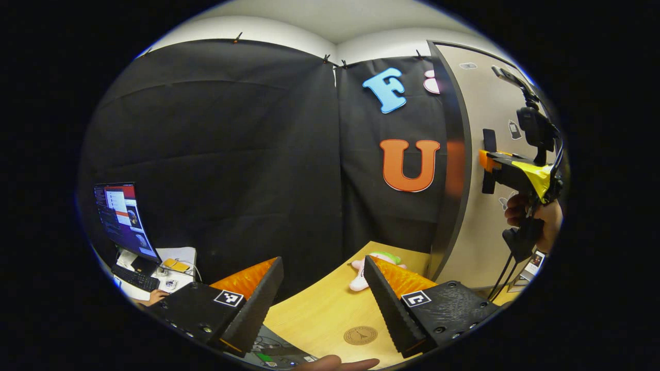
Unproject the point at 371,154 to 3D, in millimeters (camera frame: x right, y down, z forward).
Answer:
(229, -203, 853)

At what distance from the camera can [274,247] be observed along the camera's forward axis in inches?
31.12

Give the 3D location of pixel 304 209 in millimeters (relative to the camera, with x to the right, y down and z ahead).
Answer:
(-134, 137, 862)

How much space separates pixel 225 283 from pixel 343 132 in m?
0.960

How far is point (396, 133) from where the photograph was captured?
76.3 cm

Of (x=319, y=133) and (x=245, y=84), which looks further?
(x=319, y=133)

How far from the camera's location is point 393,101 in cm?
73.9

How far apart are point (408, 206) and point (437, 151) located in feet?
1.148

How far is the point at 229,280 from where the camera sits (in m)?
0.084

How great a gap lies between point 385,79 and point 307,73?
1.520ft

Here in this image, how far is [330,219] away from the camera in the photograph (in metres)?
0.965

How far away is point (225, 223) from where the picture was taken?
0.618m

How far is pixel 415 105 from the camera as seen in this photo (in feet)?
2.202

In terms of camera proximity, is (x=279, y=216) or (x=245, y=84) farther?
(x=279, y=216)

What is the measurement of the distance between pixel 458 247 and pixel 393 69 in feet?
3.418

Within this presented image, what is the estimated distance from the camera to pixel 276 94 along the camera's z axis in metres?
0.652

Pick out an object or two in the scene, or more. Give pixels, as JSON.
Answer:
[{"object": "pink plush toy", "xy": [361, 270]}, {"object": "wooden table", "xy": [319, 314]}, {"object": "door", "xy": [479, 232]}, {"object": "handle", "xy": [488, 141]}, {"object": "monitor", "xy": [121, 219]}, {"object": "round brown coaster", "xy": [360, 335]}]

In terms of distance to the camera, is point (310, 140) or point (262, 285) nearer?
point (262, 285)
